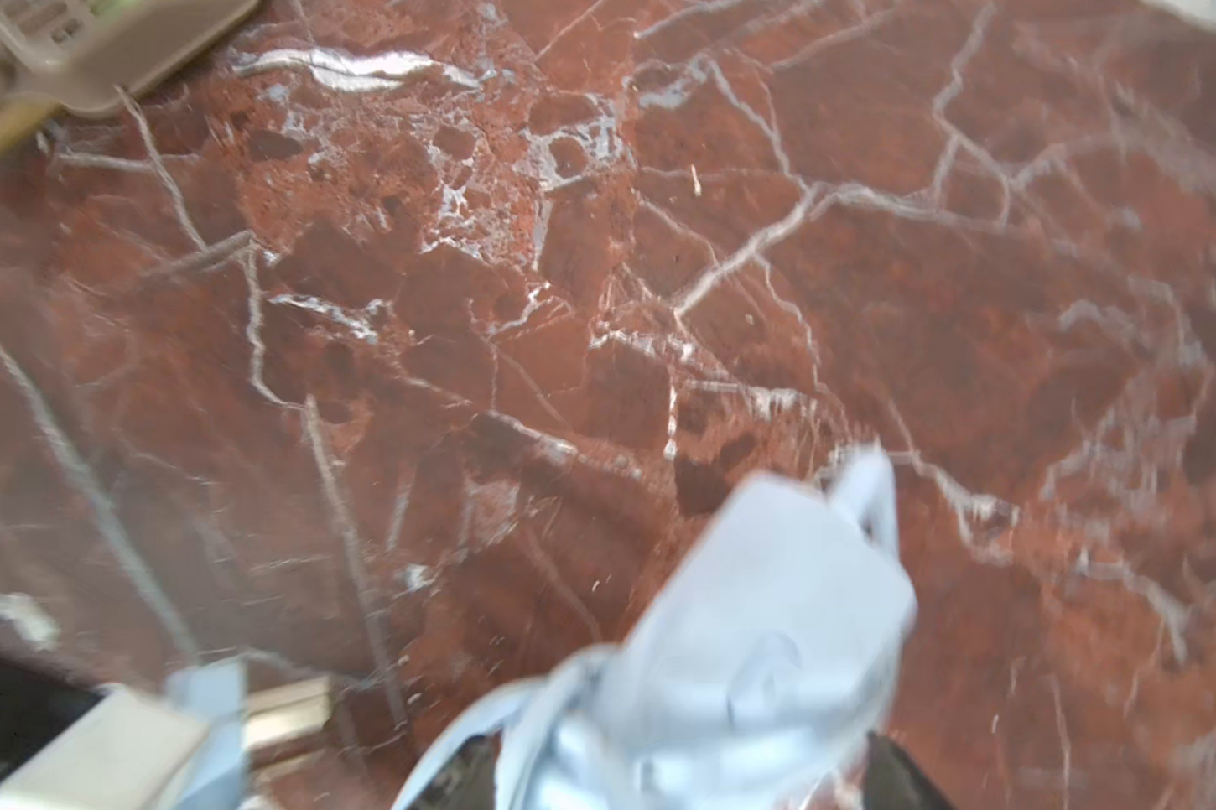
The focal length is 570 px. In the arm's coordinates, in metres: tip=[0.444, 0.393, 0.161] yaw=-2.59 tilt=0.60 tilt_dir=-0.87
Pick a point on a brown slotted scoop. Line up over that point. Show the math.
Brown slotted scoop: pixel (97, 6)
Going straight down, the gripper lands at: (690, 707)
Offset right in the image ~ -0.261 m
Offset up in the image ~ 0.239 m
Image right, in the arm's axes = (cos(yaw), sin(yaw)) = (cos(-2.59), sin(-2.59)) = (-0.852, -0.524)
Image up, in the arm's axes = (-sin(yaw), cos(yaw)) = (0.524, -0.852)
Move = offset right * image right + offset up * image up = -0.261 * (-0.852, -0.524) + 0.239 * (0.524, -0.852) = (0.348, -0.067) m
Target = tip + move = (0.444, 0.393) + (0.348, -0.067) = (0.792, 0.326) m
Length of the move = sqrt(0.348**2 + (-0.067)**2) = 0.354 m
Already lined up (within 0.02 m)? 0.354 >= 0.02, so no
